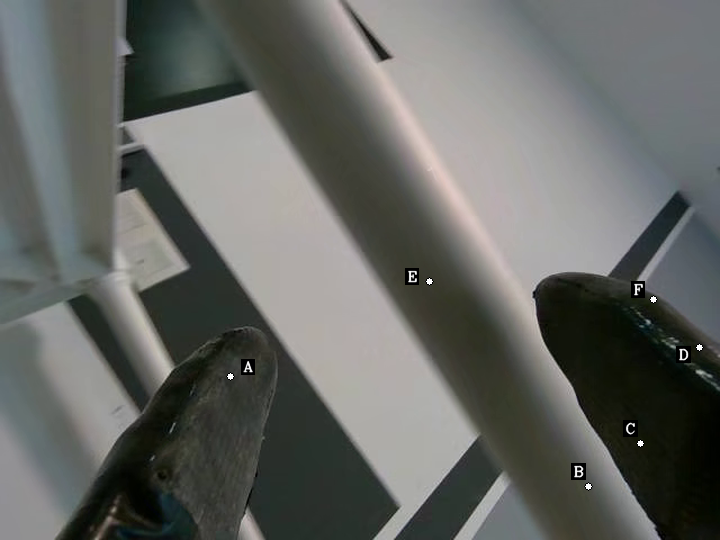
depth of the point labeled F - 7.4 centimetres
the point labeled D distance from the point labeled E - 4.6 centimetres
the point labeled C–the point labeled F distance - 2.3 centimetres
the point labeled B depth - 9.3 centimetres
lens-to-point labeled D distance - 6.4 centimetres
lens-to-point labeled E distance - 9.4 centimetres
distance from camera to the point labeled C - 6.9 centimetres
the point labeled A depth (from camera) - 7.7 centimetres
